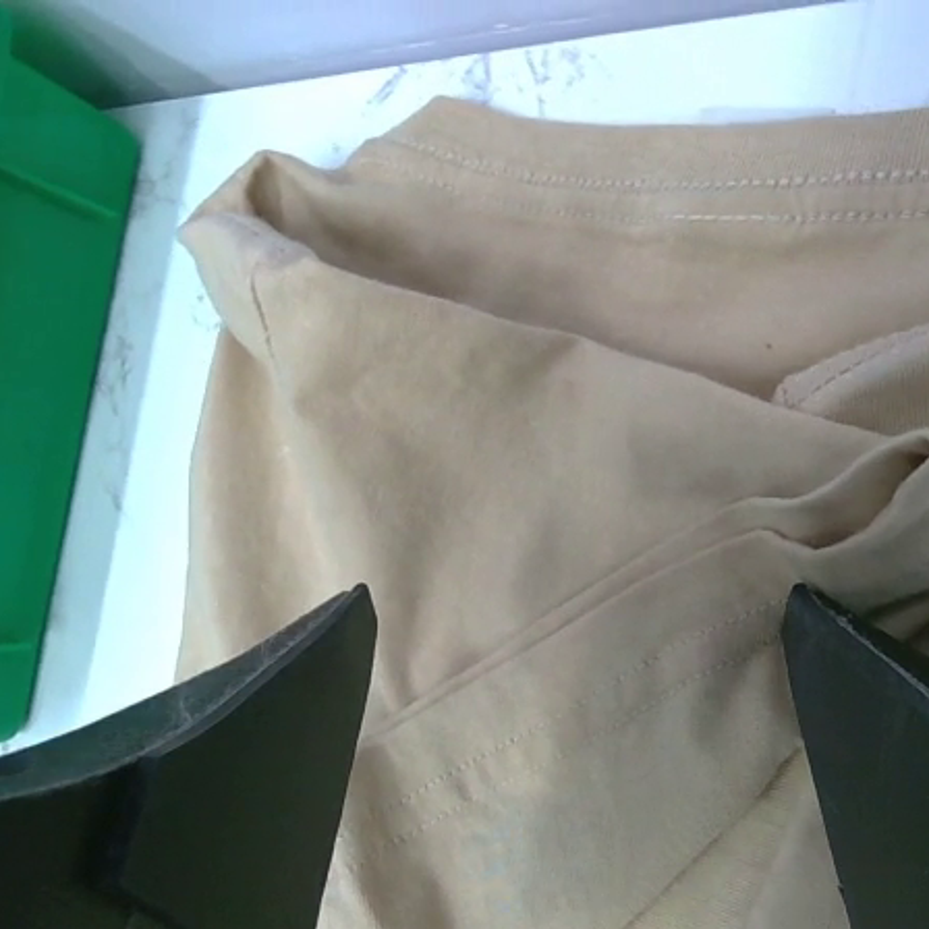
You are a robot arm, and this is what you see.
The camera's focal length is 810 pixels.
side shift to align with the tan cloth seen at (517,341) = left: 1.3 cm
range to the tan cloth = 17.3 cm
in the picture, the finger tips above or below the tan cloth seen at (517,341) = below
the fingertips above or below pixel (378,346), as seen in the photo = below
